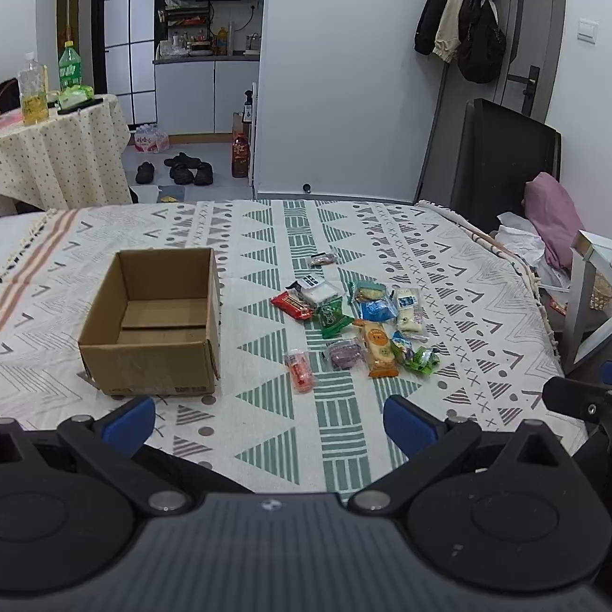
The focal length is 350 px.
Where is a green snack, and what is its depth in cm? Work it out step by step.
Location: (334, 321)
Edge pixels: (324, 304), (340, 331)
Size in pixels = √((340 − 324)² + (331 − 304)²) = 31 px
Real size ≈ 4.7 cm
Distance = focal length × real size / size in pixels = 350 × 4.7 / 31 = 53.1 cm
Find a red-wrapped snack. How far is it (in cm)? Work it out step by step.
Location: (285, 300)
Edge pixels: (277, 295), (310, 318)
Size in pixels = √((310 − 277)² + (318 − 295)²) = 40 px
Real size ≈ 6.4 cm
Distance = focal length × real size / size in pixels = 350 × 6.4 / 40 = 56.0 cm
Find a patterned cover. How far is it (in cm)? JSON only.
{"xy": [15, 364], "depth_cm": 42.3}
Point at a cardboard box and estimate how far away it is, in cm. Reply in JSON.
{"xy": [159, 349], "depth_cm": 34.8}
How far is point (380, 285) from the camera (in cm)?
58.1
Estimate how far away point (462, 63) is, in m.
0.986
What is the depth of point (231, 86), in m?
2.282
